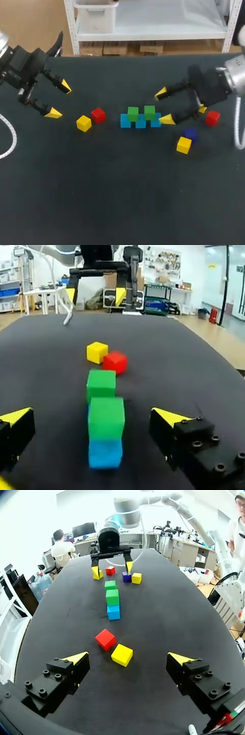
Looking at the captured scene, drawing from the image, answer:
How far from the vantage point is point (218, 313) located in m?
3.805

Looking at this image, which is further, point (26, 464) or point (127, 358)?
point (127, 358)

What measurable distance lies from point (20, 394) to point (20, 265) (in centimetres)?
470.7

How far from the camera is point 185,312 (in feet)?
14.103

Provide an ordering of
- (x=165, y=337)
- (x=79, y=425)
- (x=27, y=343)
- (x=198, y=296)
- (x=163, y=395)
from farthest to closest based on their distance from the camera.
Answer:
1. (x=198, y=296)
2. (x=165, y=337)
3. (x=27, y=343)
4. (x=163, y=395)
5. (x=79, y=425)

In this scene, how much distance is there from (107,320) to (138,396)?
0.381 m

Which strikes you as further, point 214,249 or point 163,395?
point 214,249

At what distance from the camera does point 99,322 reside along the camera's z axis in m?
0.533

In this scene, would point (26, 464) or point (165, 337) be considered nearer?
point (26, 464)

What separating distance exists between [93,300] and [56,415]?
159.54 inches

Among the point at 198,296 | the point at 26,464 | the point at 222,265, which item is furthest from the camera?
the point at 198,296

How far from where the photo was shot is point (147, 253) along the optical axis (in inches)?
140.39

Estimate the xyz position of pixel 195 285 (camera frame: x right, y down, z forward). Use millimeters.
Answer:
(2305, -2406, 4098)

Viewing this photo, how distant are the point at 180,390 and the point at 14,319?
4114 millimetres

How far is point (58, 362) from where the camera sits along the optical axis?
29.8 cm

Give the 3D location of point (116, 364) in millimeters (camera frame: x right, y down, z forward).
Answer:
(-10, -5, 270)

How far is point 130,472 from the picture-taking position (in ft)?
0.458

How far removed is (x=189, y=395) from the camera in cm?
24.8

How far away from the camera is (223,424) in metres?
0.193

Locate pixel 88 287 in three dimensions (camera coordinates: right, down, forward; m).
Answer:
(-0.833, -2.046, 3.694)

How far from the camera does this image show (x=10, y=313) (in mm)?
3698

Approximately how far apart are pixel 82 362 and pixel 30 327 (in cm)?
30.3

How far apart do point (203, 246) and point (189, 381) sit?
5.382m
